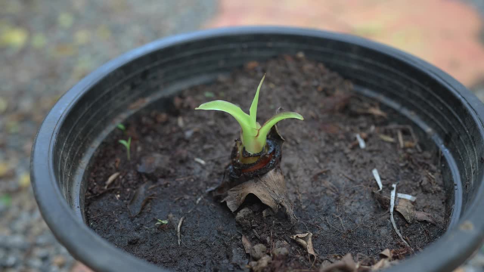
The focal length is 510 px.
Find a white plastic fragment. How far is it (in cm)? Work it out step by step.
Location: (391, 214)
Edges: (391, 184), (405, 244)
Apparent size = sqrt((405 - 391)^2 + (244 - 184)^2) = 62 px
Physical size ≈ 4.2 cm
Distance from the camera = focal length * physical size / apparent size = 510 * 4.2 / 62 = 34.5 cm
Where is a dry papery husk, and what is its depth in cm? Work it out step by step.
Location: (258, 183)
Edges: (221, 200), (281, 173)
Apparent size = sqrt((281 - 221)^2 + (200 - 173)^2) = 66 px
Physical size ≈ 4.3 cm
Distance from the camera = focal length * physical size / apparent size = 510 * 4.3 / 66 = 33.2 cm
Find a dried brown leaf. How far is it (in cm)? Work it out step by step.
Location: (263, 191)
Edges: (227, 192), (286, 192)
Apparent size = 286 - 227 = 59 px
Physical size ≈ 3.9 cm
Distance from the camera = focal length * physical size / apparent size = 510 * 3.9 / 59 = 33.7 cm
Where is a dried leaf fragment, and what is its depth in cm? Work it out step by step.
Location: (139, 200)
Edges: (131, 215), (148, 182)
Apparent size = sqrt((148 - 131)^2 + (215 - 182)^2) = 37 px
Physical size ≈ 2.6 cm
Distance from the camera = focal length * physical size / apparent size = 510 * 2.6 / 37 = 35.8 cm
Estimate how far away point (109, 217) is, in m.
0.35
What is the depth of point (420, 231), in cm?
33.2
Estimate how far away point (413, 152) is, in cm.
38.7
